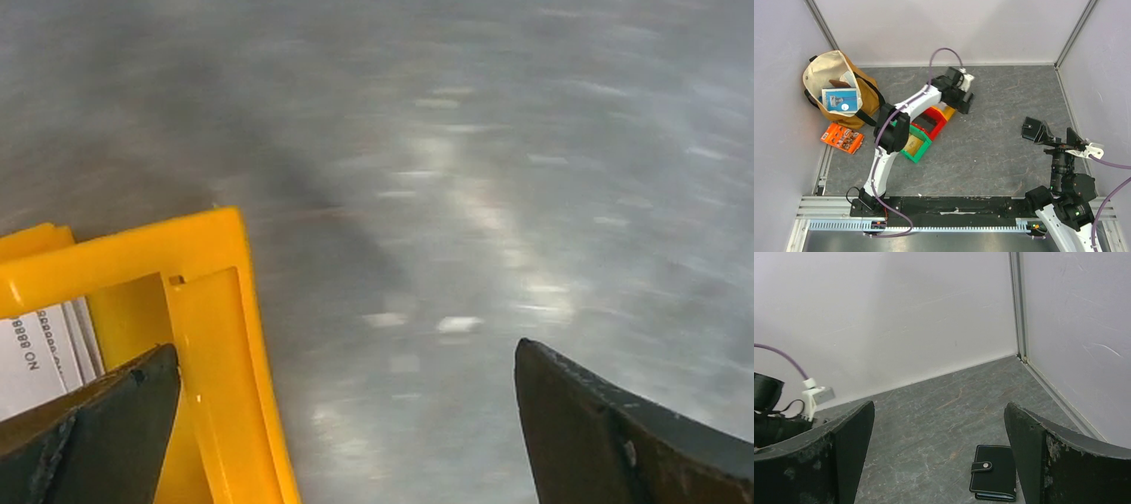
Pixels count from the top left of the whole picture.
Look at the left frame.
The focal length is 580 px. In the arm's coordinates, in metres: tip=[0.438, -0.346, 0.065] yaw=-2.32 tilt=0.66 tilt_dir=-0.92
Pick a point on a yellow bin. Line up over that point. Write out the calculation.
Yellow bin: pixel (214, 366)
Where the gripper would land: (328, 306)
Error right in the image ≈ -0.033 m
Error up in the image ≈ -0.002 m
Image right, in the arm's axes = (cos(yaw), sin(yaw)) = (cos(-2.32), sin(-2.32)) = (-0.681, -0.732)
Image up, in the arm's axes = (-sin(yaw), cos(yaw)) = (0.732, -0.681)
Move = error right * image right + error up * image up = -0.033 * (-0.681, -0.732) + (-0.002) * (0.732, -0.681) = (0.021, 0.026) m
New position = tip + move = (0.438, -0.346) + (0.021, 0.026) = (0.459, -0.320) m
Distance to move = sqrt(0.021^2 + 0.026^2) = 0.033 m
Lined up before moving (within 0.02 m)? 0.033 >= 0.02, so no
